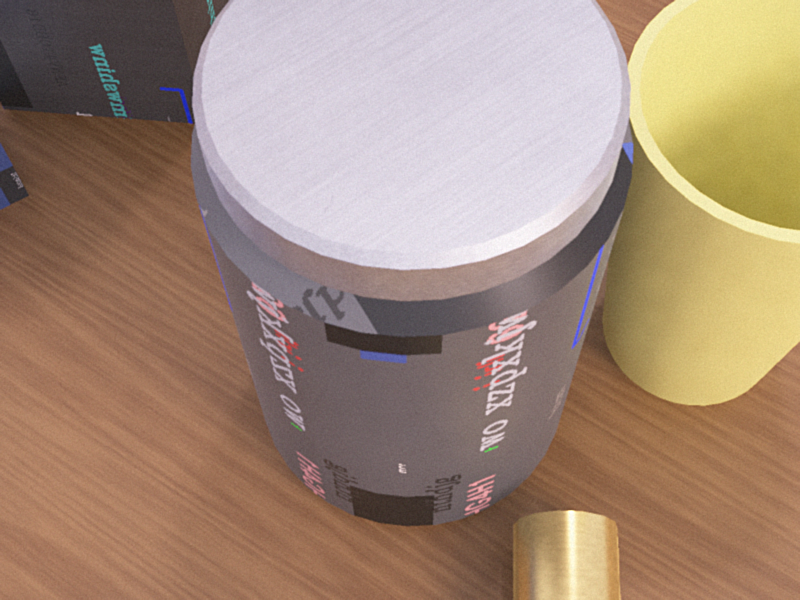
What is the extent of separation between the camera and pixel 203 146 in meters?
0.20

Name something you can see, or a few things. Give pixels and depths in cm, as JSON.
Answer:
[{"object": "jar", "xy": [412, 231], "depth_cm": 18.5}]

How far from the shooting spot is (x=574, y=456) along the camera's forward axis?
0.31 m

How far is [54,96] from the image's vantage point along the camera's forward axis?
36.4 centimetres

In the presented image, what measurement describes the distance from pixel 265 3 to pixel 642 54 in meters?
0.09

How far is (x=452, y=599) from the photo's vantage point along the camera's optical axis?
29.5 cm

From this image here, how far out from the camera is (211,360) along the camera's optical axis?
329mm

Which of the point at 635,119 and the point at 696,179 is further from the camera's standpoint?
the point at 696,179

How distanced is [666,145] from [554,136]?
10.8 centimetres

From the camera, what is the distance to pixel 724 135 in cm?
29.6

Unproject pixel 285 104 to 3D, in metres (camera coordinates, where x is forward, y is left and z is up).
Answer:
(0.198, 0.020, 0.035)

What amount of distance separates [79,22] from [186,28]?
0.03 meters

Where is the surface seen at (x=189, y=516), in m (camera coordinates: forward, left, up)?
(0.307, 0.058, -0.060)

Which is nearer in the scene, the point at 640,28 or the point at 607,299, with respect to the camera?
the point at 607,299

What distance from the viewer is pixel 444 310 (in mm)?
197

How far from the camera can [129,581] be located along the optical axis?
29.9 centimetres

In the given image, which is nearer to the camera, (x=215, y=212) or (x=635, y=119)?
(x=215, y=212)

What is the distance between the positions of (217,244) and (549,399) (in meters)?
0.09
